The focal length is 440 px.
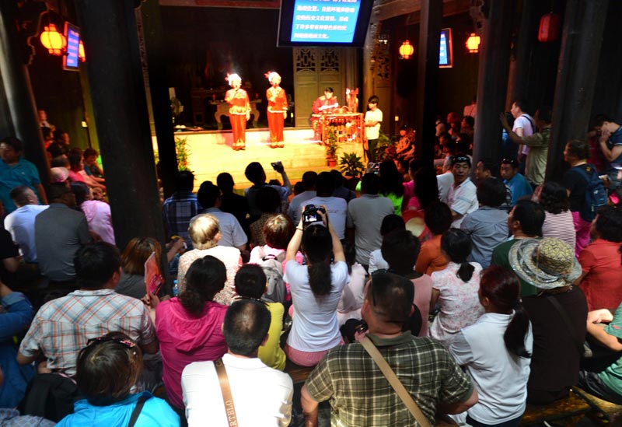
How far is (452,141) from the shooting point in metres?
7.17

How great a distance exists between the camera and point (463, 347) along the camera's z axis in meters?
2.14

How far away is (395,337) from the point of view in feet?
5.65

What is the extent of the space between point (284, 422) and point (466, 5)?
10634mm

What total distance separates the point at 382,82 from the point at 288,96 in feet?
10.6

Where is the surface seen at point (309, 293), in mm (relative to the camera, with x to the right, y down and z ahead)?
(-7, 465, 2557)

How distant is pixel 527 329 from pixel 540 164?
443 centimetres

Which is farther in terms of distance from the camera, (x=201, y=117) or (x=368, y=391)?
(x=201, y=117)

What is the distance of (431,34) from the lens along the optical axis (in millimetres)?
6238

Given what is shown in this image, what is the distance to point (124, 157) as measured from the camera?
11.2ft

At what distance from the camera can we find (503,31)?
6.30 meters

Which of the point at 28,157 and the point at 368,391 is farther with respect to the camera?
the point at 28,157

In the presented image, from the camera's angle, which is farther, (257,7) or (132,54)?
(257,7)

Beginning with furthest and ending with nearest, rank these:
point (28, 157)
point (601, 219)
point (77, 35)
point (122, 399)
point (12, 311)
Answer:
point (77, 35) > point (28, 157) > point (601, 219) > point (12, 311) > point (122, 399)

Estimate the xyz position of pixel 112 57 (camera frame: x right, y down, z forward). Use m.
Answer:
(-1.44, -1.13, 3.19)

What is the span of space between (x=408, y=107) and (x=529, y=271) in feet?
39.8

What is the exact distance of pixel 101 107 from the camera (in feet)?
10.8

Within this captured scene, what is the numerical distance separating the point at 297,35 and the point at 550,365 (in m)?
5.16

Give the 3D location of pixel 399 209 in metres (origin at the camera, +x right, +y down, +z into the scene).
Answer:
(0.94, -0.04, 4.70)

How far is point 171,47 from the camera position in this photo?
14000 mm

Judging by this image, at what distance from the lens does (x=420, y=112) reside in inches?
259

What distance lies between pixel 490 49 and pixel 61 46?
291 inches

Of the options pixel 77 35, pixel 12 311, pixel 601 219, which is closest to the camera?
pixel 12 311
